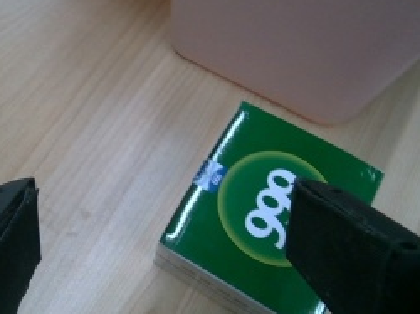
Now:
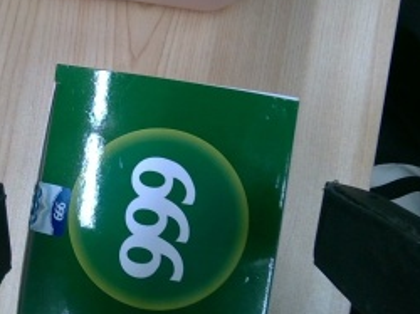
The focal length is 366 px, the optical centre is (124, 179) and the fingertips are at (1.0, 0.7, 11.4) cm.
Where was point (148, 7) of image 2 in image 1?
[276, 106]
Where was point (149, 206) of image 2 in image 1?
[274, 196]
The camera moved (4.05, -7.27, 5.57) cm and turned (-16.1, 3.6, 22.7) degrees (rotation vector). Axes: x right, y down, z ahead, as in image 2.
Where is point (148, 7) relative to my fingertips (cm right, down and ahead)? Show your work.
In image 1: (276, 106)
Lens distortion: small
Without the rotation = (276, 106) rotated by (16.1, -3.6, -22.7) degrees = (202, -62)
Shift in y = -62 − 7 = -69 px
Pixels from centre = -62 − 179 = -241 px
Depth = (focal length × move down − pixels from centre × move ahead) / shift = (366 × (-7.27) − (-241) × 5.57) / (-69) = (-2660.82 − (-1342.37)) / (-69) = -1318.45 / (-69) = 19.1 cm
Right of the camera = (x − centre x) × depth / focal length = (148 − 124) × 19.1 / 366 = 1.3 cm
Down from the camera = (y − centre y) × depth / focal length = (7 − 179) × 19.1 / 366 = -9.0 cm
Offset = (right, down, depth) − fingertips = (1.3, -9.0, 19.1) − (1.0, 0.7, 11.4) = (0.3, -9.7, 7.7) cm
Between the fingers? no
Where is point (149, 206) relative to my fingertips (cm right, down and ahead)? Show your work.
In image 1: (274, 196)
Lens distortion: small
Without the rotation = (274, 196) rotated by (16.1, -3.6, -22.7) degrees = (229, 38)
Shift in y = 38 − 206 = -168 px
Pixels from centre = 38 − 179 = -141 px
Depth = (focal length × move down − pixels from centre × move ahead) / shift = (366 × (-7.27) − (-141) × 5.57) / (-168) = (-2660.82 − (-785.37)) / (-168) = -1875.45 / (-168) = 11.2 cm
Right of the camera = (x − centre x) × depth / focal length = (149 − 124) × 11.2 / 366 = 0.8 cm
Down from the camera = (y − centre y) × depth / focal length = (206 − 179) × 11.2 / 366 = 0.8 cm
Offset = (right, down, depth) − fingertips = (0.8, 0.8, 11.2) − (1.0, 0.7, 11.4) = (-0.2, 0.1, -0.2) cm
Between the fingers? yes
